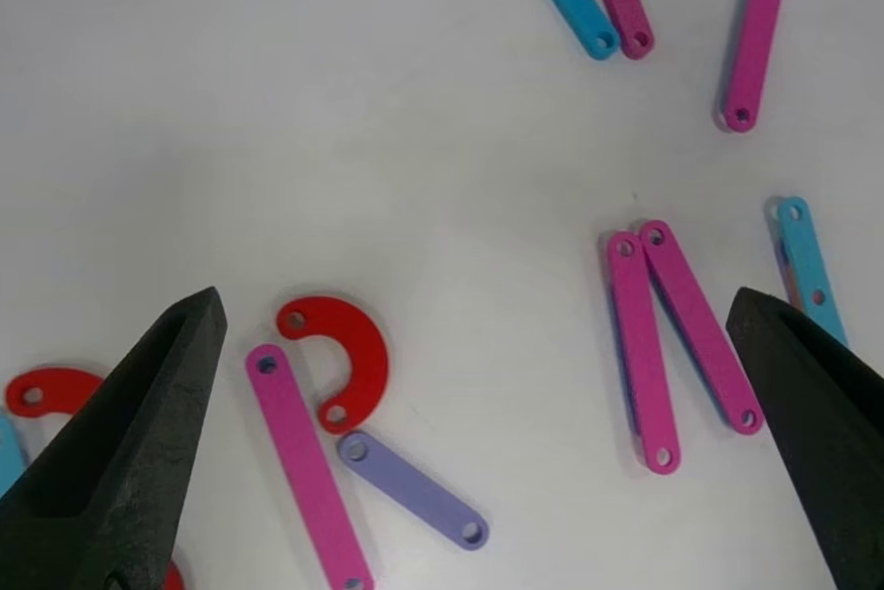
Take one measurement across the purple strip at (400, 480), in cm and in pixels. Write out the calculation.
Actual span ≈ 8.9 cm
Endpoints: (342, 438), (486, 541)
Span in pixels = √((486 - 342)² + (541 - 438)²) = 177 px
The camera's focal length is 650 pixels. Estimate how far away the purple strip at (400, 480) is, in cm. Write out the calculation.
Depth = focal length × actual span / span in pixels = 650 × 8.9 / 177 = 32.7 cm
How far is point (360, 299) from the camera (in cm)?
32.8
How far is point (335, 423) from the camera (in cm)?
31.6
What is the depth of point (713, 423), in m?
0.361
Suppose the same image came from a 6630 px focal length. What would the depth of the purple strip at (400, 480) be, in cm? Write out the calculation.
Depth = focal length × actual span / span in pixels = 6630 × 8.9 / 177 = 333.4 cm
